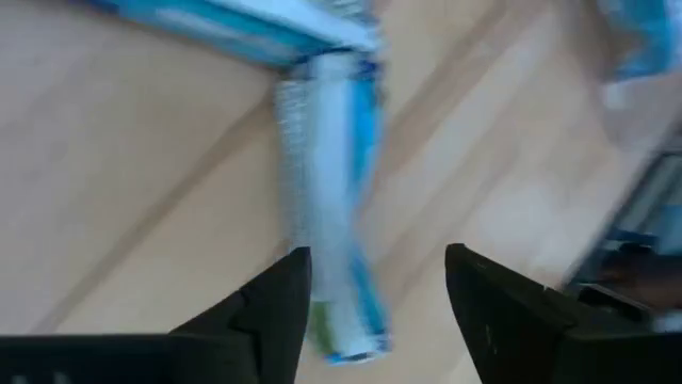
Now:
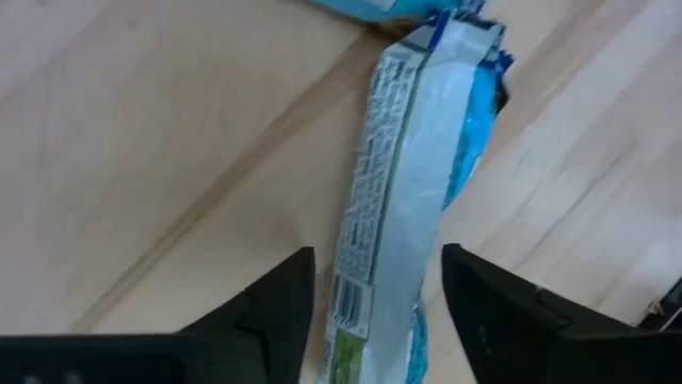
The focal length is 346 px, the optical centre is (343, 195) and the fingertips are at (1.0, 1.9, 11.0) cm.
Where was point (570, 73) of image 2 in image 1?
[451, 104]
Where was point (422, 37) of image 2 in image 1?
[310, 69]
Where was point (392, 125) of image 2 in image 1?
[301, 139]
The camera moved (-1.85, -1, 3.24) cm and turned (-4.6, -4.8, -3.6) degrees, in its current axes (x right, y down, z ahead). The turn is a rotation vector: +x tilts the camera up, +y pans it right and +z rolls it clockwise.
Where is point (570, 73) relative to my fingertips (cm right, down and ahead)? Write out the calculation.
Same point in image 1: (451, 104)
Lens distortion: small
Corrected for the turn = (451, 104) rotated by (4.6, 4.8, 3.6) degrees = (494, 79)
Shift in x = 494 − 570 = -76 px
Pixels from centre = 494 − 343 = 151 px
Depth = (focal length × move right − pixels from centre × move ahead) ÷ shift = (346 × (-1.85) − 151 × 3.24) ÷ (-76) = (-640.1 − 489.24) ÷ (-76) = -1129.34 ÷ (-76) = 14.9 cm
Right of the camera = (x − centre x) × depth ÷ focal length = (570 − 343) × 14.9 ÷ 346 = 9.8 cm
Down from the camera = (y − centre y) × depth ÷ focal length = (73 − 195) × 14.9 ÷ 346 = -5.3 cm
Offset = (right, down, depth) − fingertips = (9.8, -5.3, 14.9) − (1.0, 1.9, 11.0) = (8.8, -7.2, 3.9) cm
Between the fingers? no
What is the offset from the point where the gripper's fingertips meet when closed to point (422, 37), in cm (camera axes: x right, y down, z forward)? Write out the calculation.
Same point in image 1: (310, 69)
Lens distortion: small
Corrected for the turn = (310, 69) rotated by (4.6, 4.8, 3.6) degrees = (348, 36)
Shift in x = 348 − 422 = -74 px
Pixels from centre = 348 − 343 = 5 px
Depth = (focal length × move right − pixels from centre × move ahead) ÷ shift = (346 × (-1.85) − 5 × 3.24) ÷ (-74) = (-640.1 − 16.2) ÷ (-74) = -656.3 ÷ (-74) = 8.9 cm
Right of the camera = (x − centre x) × depth ÷ focal length = (422 − 343) × 8.9 ÷ 346 = 2.0 cm
Down from the camera = (y − centre y) × depth ÷ focal length = (37 − 195) × 8.9 ÷ 346 = -4.1 cm
Offset = (right, down, depth) − fingertips = (2.0, -4.1, 8.9) − (1.0, 1.9, 11.0) = (1.0, -6.0, -2.1) cm
Between the fingers? no
